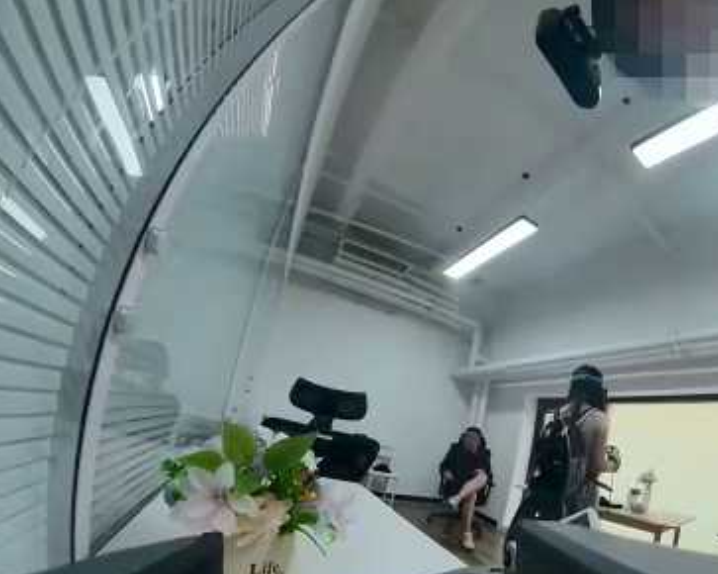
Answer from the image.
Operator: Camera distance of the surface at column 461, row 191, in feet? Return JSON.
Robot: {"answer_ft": 10.0}
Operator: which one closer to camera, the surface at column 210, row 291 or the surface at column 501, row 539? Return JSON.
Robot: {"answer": "surface at column 210, row 291"}
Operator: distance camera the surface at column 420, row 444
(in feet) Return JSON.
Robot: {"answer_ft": 12.3}
